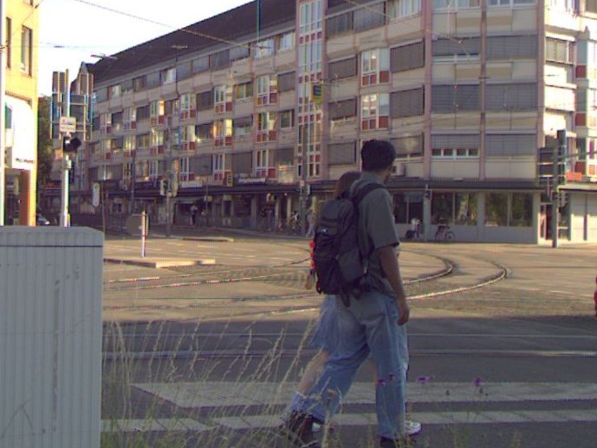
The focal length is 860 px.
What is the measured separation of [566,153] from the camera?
59.9 metres

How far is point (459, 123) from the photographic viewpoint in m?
57.5

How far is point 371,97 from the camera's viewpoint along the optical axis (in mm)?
61598

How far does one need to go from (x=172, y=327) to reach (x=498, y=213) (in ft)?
187

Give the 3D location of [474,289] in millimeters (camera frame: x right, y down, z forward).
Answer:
(3063, 1123, 16529)

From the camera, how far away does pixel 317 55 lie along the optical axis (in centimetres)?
6612

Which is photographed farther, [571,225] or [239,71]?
[239,71]

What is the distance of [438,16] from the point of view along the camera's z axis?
189 feet

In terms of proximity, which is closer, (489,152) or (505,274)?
(505,274)

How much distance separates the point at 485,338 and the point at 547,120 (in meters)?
50.6

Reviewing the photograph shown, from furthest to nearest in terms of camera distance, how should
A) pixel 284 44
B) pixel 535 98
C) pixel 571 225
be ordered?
1. pixel 284 44
2. pixel 571 225
3. pixel 535 98

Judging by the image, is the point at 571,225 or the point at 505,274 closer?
the point at 505,274

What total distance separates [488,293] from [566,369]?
722 centimetres

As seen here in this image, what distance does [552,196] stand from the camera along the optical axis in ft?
178

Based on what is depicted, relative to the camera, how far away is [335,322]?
5221mm

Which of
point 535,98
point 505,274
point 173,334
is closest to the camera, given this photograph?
point 173,334

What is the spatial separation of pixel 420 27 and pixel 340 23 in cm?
829

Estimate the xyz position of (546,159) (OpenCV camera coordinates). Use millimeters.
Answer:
(14145, -3707, 54335)

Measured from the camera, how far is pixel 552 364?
8.64m

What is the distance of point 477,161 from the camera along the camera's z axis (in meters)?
57.6

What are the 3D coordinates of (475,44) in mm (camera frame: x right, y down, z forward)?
(10831, -11014, 57480)

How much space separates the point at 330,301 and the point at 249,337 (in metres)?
4.53

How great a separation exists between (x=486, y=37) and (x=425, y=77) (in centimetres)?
429
